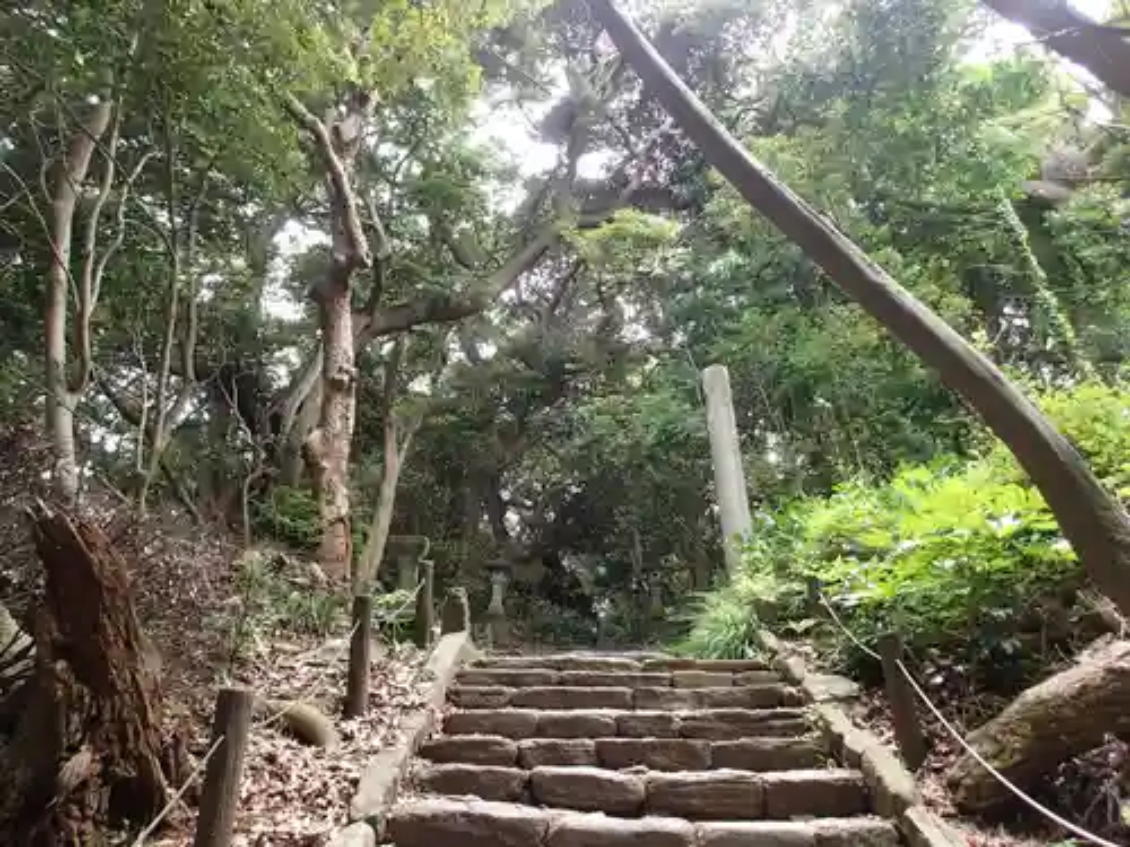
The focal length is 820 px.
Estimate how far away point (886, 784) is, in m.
3.939
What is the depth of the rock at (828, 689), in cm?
516.8
